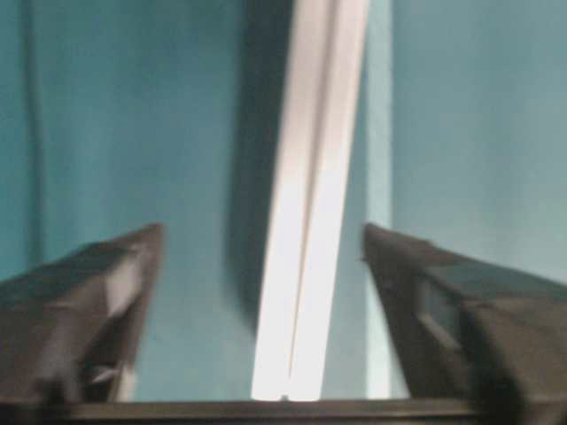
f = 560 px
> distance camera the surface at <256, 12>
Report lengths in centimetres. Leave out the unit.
29.8
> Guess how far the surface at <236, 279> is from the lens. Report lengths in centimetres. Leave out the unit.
31.7
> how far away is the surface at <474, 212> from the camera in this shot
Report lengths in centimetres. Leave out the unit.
30.5
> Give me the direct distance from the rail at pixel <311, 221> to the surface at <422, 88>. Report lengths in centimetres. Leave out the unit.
9.5
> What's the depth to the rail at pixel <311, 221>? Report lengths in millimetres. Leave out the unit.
277
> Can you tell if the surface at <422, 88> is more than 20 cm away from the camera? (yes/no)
Yes.
